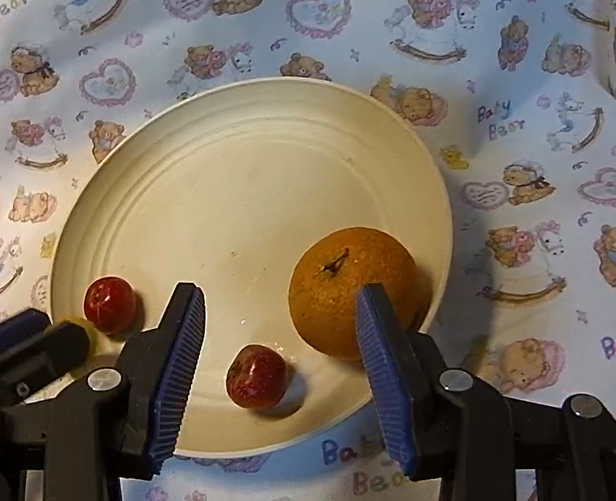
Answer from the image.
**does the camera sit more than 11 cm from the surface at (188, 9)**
yes

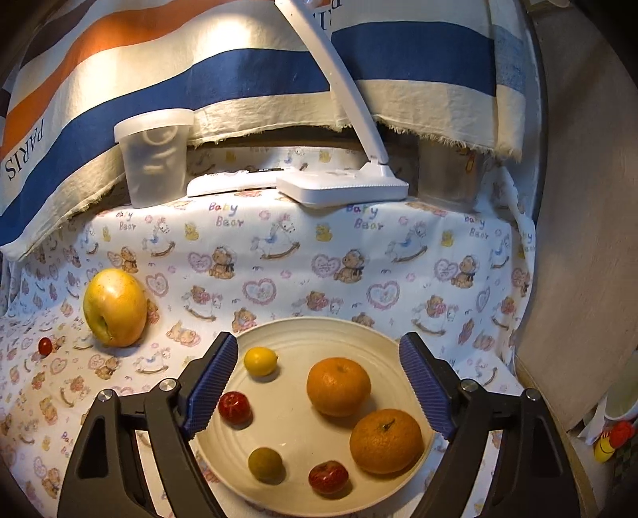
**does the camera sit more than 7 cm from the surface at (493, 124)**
yes

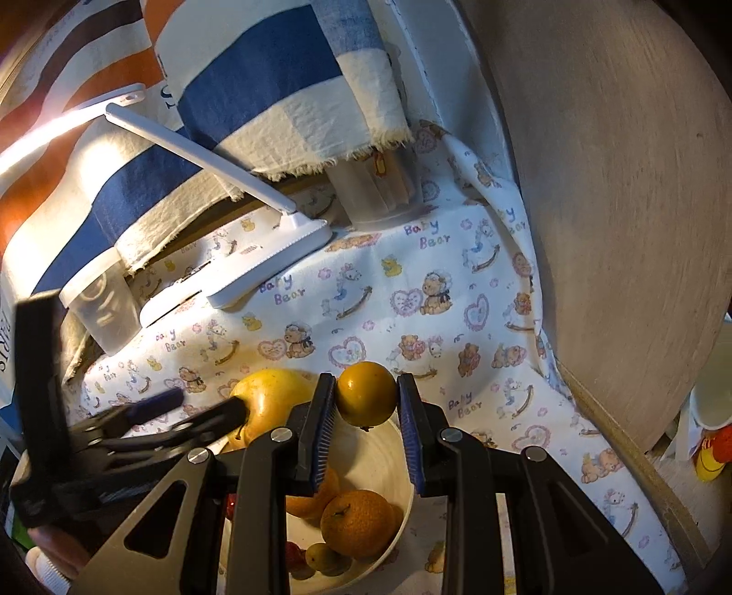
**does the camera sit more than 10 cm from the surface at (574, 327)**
yes

